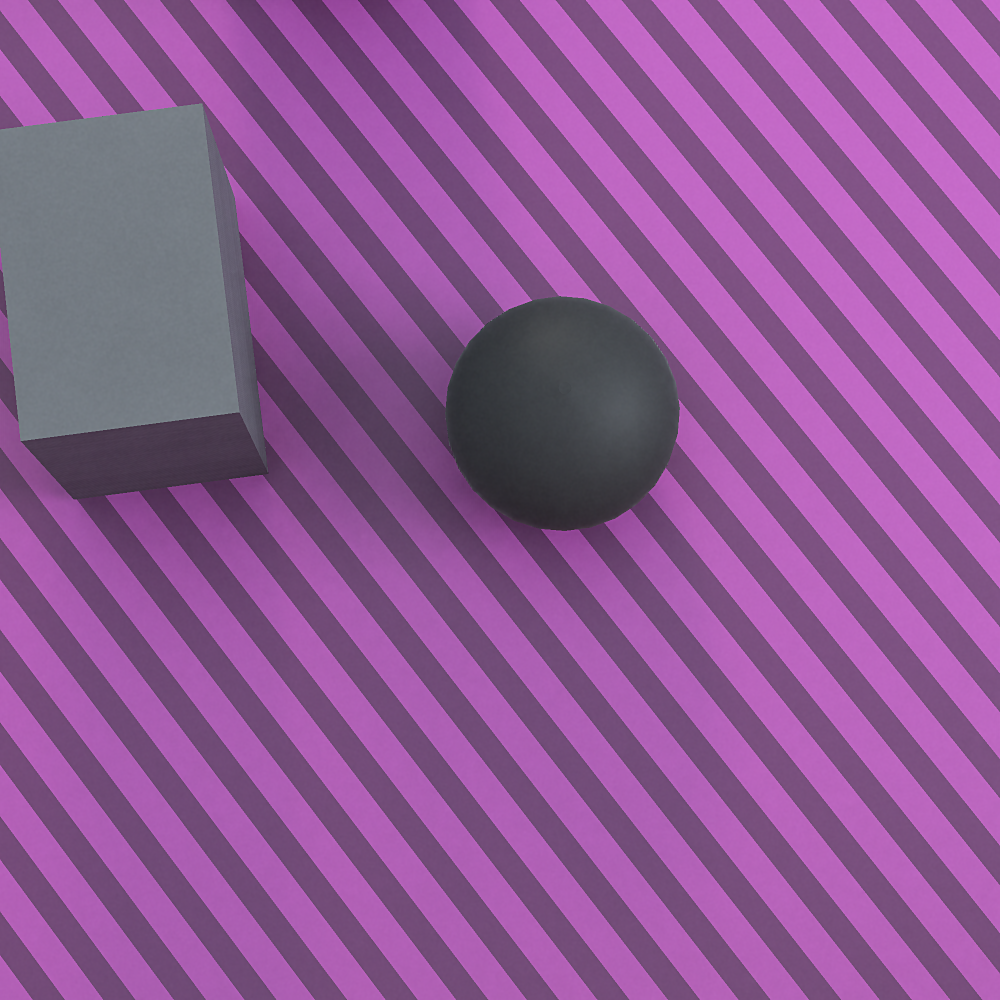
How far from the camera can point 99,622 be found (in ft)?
1.63

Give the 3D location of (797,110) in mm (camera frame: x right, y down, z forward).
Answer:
(58, -76, 513)

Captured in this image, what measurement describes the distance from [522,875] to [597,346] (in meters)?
0.10

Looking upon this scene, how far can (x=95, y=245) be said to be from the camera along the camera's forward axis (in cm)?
45.0

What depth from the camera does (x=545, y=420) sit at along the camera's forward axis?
0.46 metres

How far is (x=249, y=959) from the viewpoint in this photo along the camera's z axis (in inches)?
19.08

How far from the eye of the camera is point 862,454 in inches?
19.73

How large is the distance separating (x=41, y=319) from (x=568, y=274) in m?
0.11

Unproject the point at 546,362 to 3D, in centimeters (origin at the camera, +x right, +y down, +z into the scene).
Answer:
(0.8, -2.4, 46.1)

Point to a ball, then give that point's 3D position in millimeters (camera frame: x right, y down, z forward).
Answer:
[562,413], at (11, -15, 459)

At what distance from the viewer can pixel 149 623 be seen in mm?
495

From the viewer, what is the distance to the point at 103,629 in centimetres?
49.5

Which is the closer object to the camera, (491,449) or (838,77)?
(491,449)

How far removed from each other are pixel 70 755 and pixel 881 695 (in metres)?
0.15

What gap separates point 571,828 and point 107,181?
14.6 cm

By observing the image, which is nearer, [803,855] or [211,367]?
[211,367]

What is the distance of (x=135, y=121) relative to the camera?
0.45 metres
